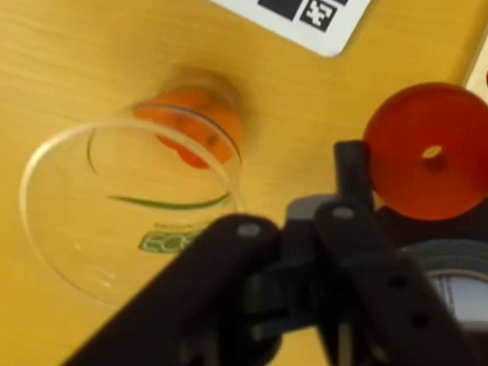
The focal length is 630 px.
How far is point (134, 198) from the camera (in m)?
0.320
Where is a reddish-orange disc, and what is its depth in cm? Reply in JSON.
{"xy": [434, 141], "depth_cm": 16.2}
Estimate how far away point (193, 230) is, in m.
0.308
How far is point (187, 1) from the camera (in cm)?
32.9
